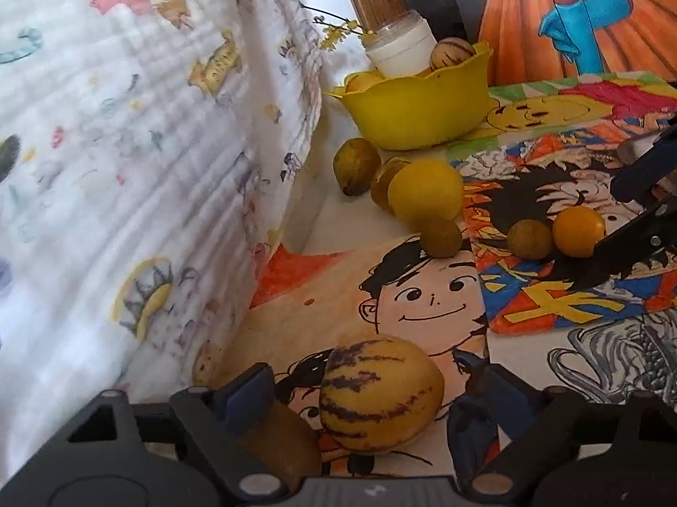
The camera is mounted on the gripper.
Considering only the striped melon-like fruit seen at (383, 388) and the yellow round fruit seen at (579, 228), is the yellow round fruit seen at (579, 228) in the background or the foreground? Answer in JSON.
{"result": "the background"}
Suppose a sheet of paper hides the photo's left half. Would most of the yellow round fruit seen at (579, 228) be hidden? Answer in JSON.
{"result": "no"}
Suppose the lens is sharp at the distance of the striped melon-like fruit seen at (383, 388). Is the yellow round fruit seen at (579, 228) blurry from being in front of the focus or behind the focus? Answer in JSON.
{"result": "behind the focus"}
If a vertical line swept across the image from right to left, which would it hit last: the striped melon-like fruit seen at (383, 388) or the yellow round fruit seen at (579, 228)? Answer in JSON.
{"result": "the striped melon-like fruit"}
Suppose the photo is turned upside down. Does the striped melon-like fruit seen at (383, 388) end up nearer the bottom than the yellow round fruit seen at (579, 228)? Answer in JSON.
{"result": "no"}
